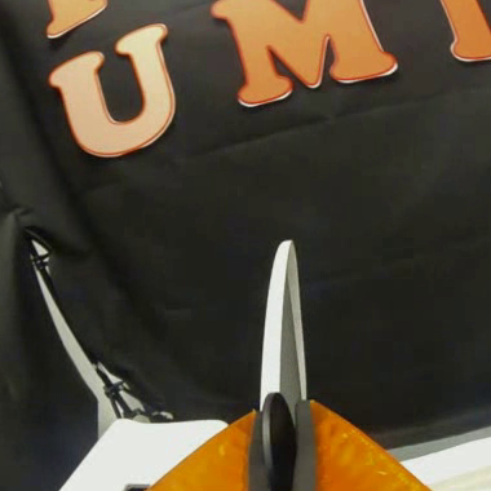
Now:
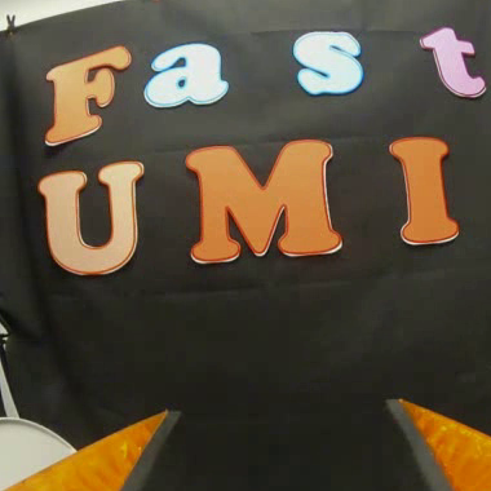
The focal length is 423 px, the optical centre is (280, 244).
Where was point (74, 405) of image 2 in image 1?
[136, 315]
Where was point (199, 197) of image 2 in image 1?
[235, 41]
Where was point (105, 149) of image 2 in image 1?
[116, 24]
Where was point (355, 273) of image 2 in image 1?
[415, 95]
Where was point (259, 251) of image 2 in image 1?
[312, 83]
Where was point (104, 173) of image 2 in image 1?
[121, 44]
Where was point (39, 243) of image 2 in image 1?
[62, 140]
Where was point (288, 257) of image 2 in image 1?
[345, 84]
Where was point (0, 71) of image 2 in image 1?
out of view
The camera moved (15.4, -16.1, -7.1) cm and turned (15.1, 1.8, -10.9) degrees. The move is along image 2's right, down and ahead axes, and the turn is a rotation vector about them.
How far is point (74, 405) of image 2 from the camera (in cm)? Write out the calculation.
Match in image 1: (136, 315)
Lens distortion: too large to triangulate
Depth ≈ 119.0 cm
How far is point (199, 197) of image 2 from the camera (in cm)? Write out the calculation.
Match in image 1: (235, 41)
Lens distortion: too large to triangulate
Depth ≈ 109.7 cm
